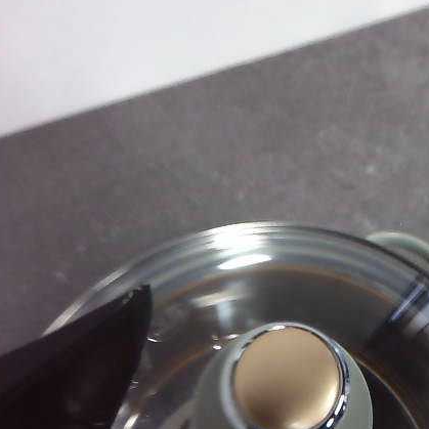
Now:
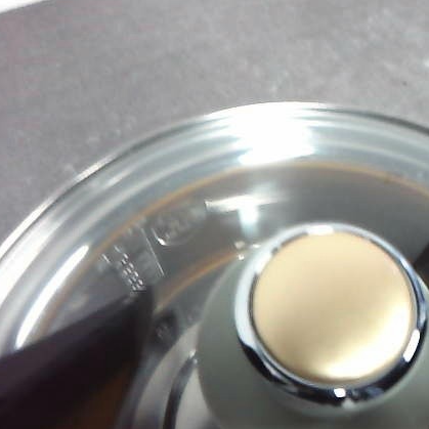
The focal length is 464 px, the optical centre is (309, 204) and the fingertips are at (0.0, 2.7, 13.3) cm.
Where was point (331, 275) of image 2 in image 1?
[285, 360]
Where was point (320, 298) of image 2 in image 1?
[278, 376]
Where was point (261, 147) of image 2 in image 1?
[235, 259]
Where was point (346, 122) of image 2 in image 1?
[300, 236]
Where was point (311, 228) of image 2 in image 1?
[271, 327]
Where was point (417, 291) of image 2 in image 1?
[343, 368]
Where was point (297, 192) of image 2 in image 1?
[262, 293]
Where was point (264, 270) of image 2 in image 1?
[240, 359]
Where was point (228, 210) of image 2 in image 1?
[208, 310]
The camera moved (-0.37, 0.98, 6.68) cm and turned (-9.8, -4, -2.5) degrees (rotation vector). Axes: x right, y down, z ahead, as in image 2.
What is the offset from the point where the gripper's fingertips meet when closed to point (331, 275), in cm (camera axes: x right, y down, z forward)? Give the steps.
In image 1: (285, 360)
Lens distortion: small
With the camera's turn undone = (285, 360) rotated by (9.8, 4, 2.5) degrees = (313, 275)
Parallax in x = 313 - 331 = -18 px
Pixels from centre = 313 - 309 = 4 px
Depth = (focal length * move right - pixels from centre * move ahead) / parallax = (464 * (-0.37) - 4 * 6.68) / (-18) = (-171.68 - 26.72) / (-18) = -198.4 / (-18) = 11.0 cm
Right of the camera = (x - centre x) * depth / focal length = (331 - 309) * 11.0 / 464 = 0.5 cm
Down from the camera = (y - centre y) * depth / focal length = (275 - 204) * 11.0 / 464 = 1.7 cm
Offset = (right, down, depth) - fingertips = (0.5, 1.7, 11.0) - (0.0, 2.7, 13.3) = (0.5, -1.0, -2.3) cm
Between the fingers? maybe
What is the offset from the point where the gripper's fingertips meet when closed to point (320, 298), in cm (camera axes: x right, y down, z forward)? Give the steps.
In image 1: (278, 376)
Lens distortion: small
With the camera's turn undone = (278, 376) rotated by (9.8, 4, 2.5) degrees = (306, 289)
Parallax in x = 306 - 320 = -14 px
Pixels from centre = 306 - 309 = -3 px
Depth = (focal length * move right - pixels from centre * move ahead) / parallax = (464 * (-0.37) - (-3) * 6.68) / (-14) = (-171.68 - (-20.04)) / (-14) = -151.64 / (-14) = 10.8 cm
Right of the camera = (x - centre x) * depth / focal length = (320 - 309) * 10.8 / 464 = 0.3 cm
Down from the camera = (y - centre y) * depth / focal length = (298 - 204) * 10.8 / 464 = 2.2 cm
Offset = (right, down, depth) - fingertips = (0.3, 2.2, 10.8) - (0.0, 2.7, 13.3) = (0.3, -0.5, -2.5) cm
Between the fingers? maybe
